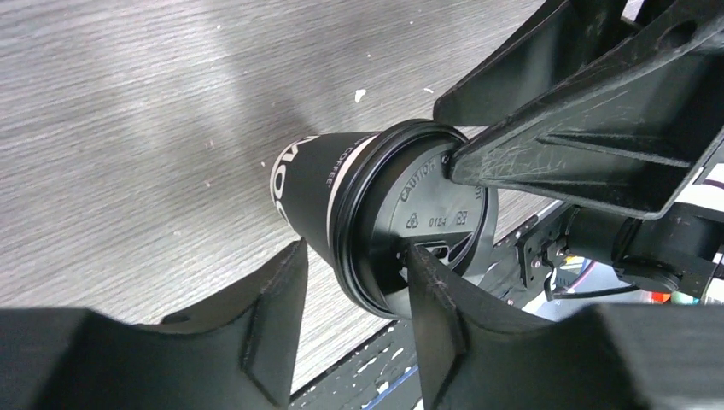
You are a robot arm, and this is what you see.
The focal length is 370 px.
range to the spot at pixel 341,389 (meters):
0.31
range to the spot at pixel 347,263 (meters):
0.14
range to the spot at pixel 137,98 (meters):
0.18
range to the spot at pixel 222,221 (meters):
0.22
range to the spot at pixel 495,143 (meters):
0.14
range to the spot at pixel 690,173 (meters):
0.13
